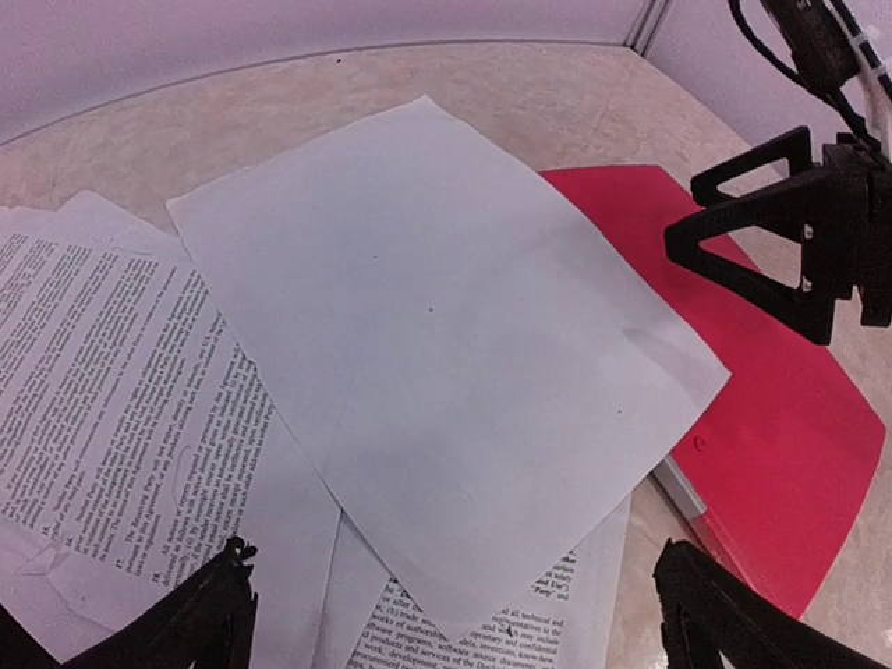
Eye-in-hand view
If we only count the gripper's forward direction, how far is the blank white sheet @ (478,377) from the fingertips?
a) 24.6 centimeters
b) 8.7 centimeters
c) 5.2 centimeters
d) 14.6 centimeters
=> d) 14.6 centimeters
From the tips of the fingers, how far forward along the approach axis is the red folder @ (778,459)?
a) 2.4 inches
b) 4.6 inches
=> b) 4.6 inches
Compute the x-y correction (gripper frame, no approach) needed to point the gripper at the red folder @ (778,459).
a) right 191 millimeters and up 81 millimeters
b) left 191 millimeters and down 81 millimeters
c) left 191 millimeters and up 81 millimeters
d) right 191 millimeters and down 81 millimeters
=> d) right 191 millimeters and down 81 millimeters
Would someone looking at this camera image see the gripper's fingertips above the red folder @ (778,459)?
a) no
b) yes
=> a) no
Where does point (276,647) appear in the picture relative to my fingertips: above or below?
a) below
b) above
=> a) below
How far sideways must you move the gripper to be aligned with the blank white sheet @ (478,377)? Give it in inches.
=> right 0.6 inches
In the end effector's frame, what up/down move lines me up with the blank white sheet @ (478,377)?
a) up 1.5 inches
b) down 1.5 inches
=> b) down 1.5 inches
